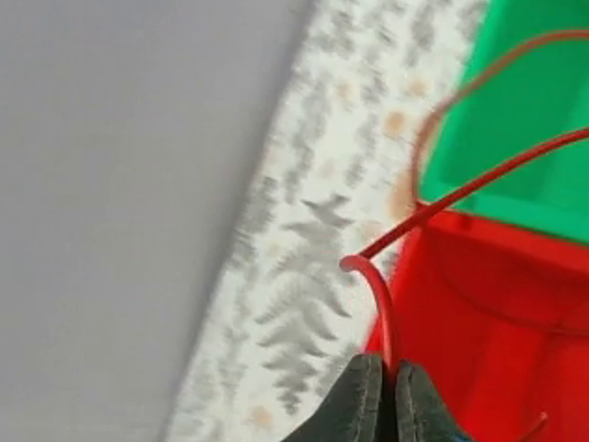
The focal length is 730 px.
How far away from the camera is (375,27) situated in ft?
1.77

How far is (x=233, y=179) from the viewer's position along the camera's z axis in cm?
60.7

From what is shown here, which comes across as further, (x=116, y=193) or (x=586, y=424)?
(x=116, y=193)

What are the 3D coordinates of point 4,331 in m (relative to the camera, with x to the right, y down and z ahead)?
(-0.196, 0.076, 0.524)

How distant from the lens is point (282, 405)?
0.50 metres

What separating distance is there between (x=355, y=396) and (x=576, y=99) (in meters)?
0.31

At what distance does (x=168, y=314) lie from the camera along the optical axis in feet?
1.95

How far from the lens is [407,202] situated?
0.46 m

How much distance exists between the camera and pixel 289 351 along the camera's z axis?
51.2 centimetres

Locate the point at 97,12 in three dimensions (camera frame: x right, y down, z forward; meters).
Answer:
(-0.130, -0.139, 0.526)

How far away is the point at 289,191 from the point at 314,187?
1.12 inches

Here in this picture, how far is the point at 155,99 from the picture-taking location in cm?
55.9

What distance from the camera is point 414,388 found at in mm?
118

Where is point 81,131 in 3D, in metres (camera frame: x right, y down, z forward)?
(-0.144, -0.060, 0.533)

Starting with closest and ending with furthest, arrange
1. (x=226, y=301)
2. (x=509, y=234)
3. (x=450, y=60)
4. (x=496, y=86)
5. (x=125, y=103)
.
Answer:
(x=509, y=234) → (x=496, y=86) → (x=450, y=60) → (x=125, y=103) → (x=226, y=301)

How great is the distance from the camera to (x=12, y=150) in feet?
1.67

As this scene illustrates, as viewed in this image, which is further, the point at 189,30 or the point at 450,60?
the point at 189,30

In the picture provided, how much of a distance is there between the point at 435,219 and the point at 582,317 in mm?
89

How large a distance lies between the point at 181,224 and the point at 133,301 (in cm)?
6.9

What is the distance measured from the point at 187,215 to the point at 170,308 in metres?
0.07

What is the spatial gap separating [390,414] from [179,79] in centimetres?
48.5

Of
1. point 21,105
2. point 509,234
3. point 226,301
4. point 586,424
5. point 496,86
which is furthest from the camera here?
point 226,301

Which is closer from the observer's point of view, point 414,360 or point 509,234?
point 509,234
